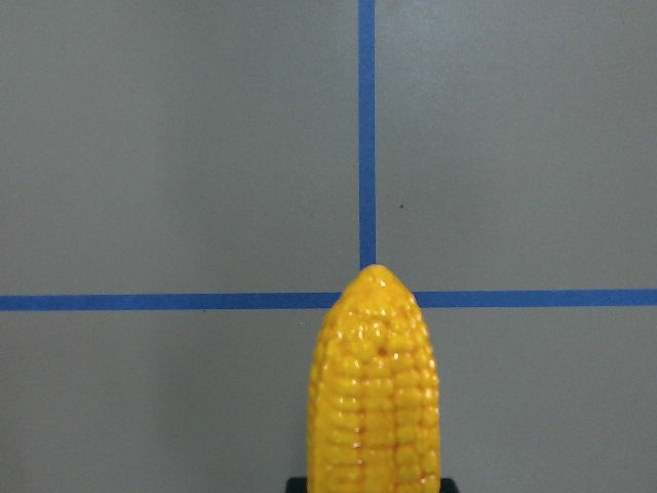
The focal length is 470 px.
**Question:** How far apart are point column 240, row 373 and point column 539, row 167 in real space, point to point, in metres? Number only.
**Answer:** 0.223

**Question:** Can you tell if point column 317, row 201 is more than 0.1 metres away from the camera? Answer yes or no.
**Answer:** Yes.

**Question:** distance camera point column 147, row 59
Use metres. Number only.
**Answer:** 0.300

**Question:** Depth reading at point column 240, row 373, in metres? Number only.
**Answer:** 0.298

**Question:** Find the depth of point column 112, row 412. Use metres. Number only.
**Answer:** 0.303

